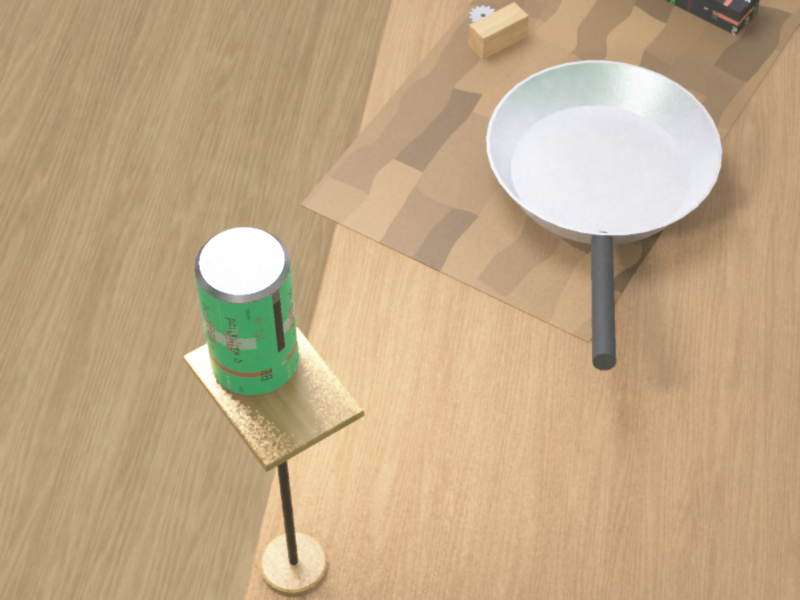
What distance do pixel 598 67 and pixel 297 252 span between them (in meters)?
1.155

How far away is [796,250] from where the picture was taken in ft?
5.397

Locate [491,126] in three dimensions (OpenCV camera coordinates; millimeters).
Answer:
(94, -179, 1684)

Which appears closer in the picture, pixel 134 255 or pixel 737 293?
pixel 737 293

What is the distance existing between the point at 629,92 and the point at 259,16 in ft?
5.072

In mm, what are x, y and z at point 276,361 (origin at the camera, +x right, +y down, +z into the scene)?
(-88, 44, 1169)

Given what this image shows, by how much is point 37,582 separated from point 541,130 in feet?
3.797

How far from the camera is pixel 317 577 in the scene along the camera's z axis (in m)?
1.419

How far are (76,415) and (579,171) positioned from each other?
1200 mm

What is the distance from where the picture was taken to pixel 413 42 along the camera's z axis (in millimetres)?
1823

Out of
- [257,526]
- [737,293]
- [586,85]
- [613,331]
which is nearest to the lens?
[613,331]

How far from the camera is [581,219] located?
1.662 meters

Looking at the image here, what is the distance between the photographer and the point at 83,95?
303.9 centimetres

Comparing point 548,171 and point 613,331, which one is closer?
point 613,331

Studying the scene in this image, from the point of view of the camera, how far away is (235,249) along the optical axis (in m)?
1.124

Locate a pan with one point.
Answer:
(603, 163)

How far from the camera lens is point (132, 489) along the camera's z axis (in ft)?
8.318

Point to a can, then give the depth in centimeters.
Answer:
[248,310], 110.9 centimeters

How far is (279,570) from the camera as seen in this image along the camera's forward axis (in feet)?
4.670
